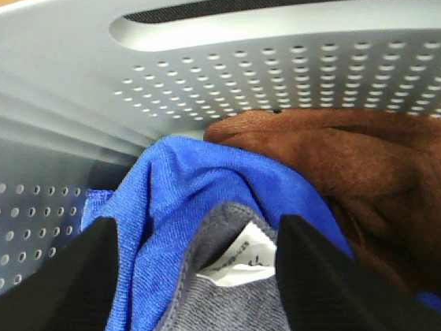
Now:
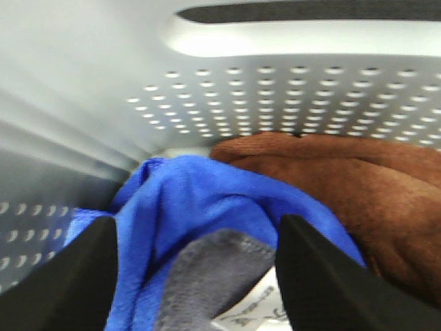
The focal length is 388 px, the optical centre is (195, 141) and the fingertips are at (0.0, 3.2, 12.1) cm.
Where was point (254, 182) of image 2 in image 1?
[232, 156]
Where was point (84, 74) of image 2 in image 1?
[69, 75]
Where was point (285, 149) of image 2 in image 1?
[265, 124]
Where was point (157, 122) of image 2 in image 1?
[149, 110]
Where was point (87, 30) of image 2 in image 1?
[57, 40]
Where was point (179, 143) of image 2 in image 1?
[177, 127]
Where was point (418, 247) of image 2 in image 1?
[393, 204]
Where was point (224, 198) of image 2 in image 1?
[206, 172]
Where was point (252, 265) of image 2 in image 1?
[231, 224]
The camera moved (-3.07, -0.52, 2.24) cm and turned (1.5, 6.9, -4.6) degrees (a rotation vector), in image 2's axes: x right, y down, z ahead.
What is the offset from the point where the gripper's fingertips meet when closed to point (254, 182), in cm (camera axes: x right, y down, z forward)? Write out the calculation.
Match in image 1: (232, 156)
Lens distortion: small
With the camera's turn undone = (232, 156) rotated by (-1.5, -6.9, 4.6) degrees = (184, 167)
Parallax in x = 184 − 254 = -70 px
Pixels from centre = 184 − 195 = -11 px
Depth = (focal length × move right − pixels from centre × move ahead) ÷ parallax = (388 × (-3.07) − (-11) × 2.24) ÷ (-70) = (-1191.16 − (-24.64)) ÷ (-70) = -1166.52 ÷ (-70) = 16.7 cm
Right of the camera = (x − centre x) × depth ÷ focal length = (254 − 195) × 16.7 ÷ 388 = 2.5 cm
Down from the camera = (y − centre y) × depth ÷ focal length = (182 − 141) × 16.7 ÷ 388 = 1.8 cm
From the fingertips = (right, down, depth) − fingertips = (2.5, 1.8, 16.7) − (0.0, 3.2, 12.1) = (2.5, -1.4, 4.6) cm
Would closing now pinch that exact spot? no
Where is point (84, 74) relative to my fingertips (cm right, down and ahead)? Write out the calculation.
Match in image 1: (69, 75)
Lens distortion: small
With the camera's turn undone = (69, 75) rotated by (-1.5, -6.9, 4.6) degrees = (21, 70)
Parallax in x = 21 − 84 = -63 px
Pixels from centre = 21 − 195 = -174 px
Depth = (focal length × move right − pixels from centre × move ahead) ÷ parallax = (388 × (-3.07) − (-174) × 2.24) ÷ (-63) = (-1191.16 − (-389.76)) ÷ (-63) = -801.4 ÷ (-63) = 12.7 cm
Right of the camera = (x − centre x) × depth ÷ focal length = (84 − 195) × 12.7 ÷ 388 = -3.6 cm
Down from the camera = (y − centre y) × depth ÷ focal length = (74 − 141) × 12.7 ÷ 388 = -2.2 cm
From the fingertips = (right, down, depth) − fingertips = (-3.6, -2.2, 12.7) − (0.0, 3.2, 12.1) = (-3.6, -5.4, 0.6) cm
Would closing now pinch that exact spot? no
